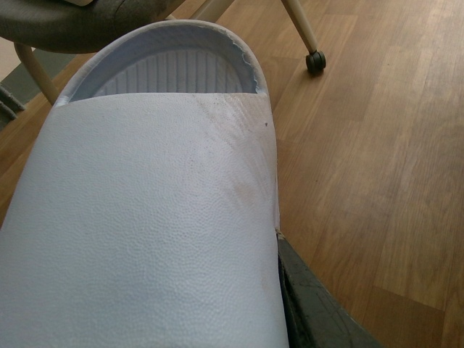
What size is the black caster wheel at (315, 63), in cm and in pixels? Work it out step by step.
Physical size ≈ 5.7 cm
Endpoints: (313, 52), (318, 74)
Apparent size = √((318 − 313)² + (74 − 52)²) = 23 px
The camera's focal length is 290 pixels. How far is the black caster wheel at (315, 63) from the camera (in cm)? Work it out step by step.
Distance from the camera = focal length × physical size / apparent size = 290 × 5.7 / 23 = 71.9 cm
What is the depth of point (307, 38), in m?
0.73
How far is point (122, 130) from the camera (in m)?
0.07
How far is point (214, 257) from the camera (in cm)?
6.2
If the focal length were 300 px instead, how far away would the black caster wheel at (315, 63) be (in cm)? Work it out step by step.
Distance from the camera = focal length × physical size / apparent size = 300 × 5.7 / 23 = 74.3 cm
